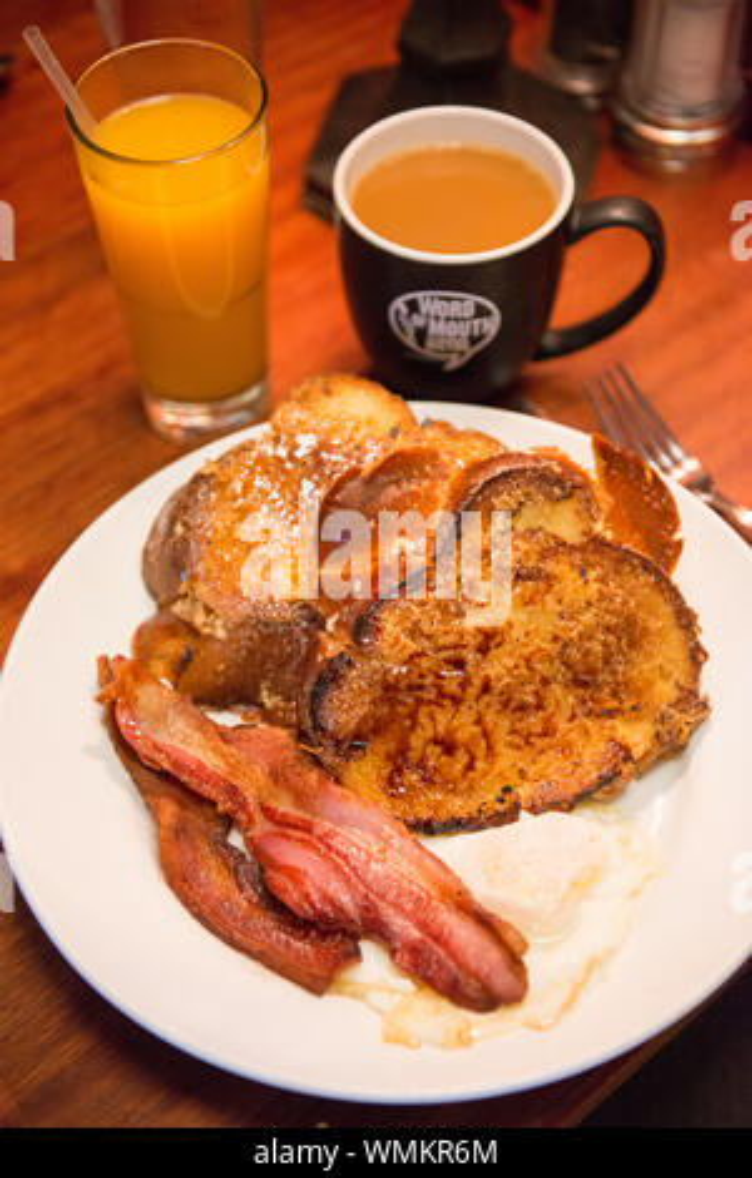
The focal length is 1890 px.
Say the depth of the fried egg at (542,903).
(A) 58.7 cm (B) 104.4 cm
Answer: A
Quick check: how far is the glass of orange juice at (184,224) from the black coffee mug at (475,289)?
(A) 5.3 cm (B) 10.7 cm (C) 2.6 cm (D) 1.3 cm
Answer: B
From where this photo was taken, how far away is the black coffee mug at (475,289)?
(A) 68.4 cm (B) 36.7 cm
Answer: A
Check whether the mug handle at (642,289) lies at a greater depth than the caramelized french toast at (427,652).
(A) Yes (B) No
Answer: A
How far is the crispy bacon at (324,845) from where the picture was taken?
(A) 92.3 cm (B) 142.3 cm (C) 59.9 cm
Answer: C
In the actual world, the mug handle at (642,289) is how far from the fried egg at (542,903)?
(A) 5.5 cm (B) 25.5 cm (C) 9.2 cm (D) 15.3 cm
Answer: B
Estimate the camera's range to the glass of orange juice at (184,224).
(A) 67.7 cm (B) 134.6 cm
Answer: A
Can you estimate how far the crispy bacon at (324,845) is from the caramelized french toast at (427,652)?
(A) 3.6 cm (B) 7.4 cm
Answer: B
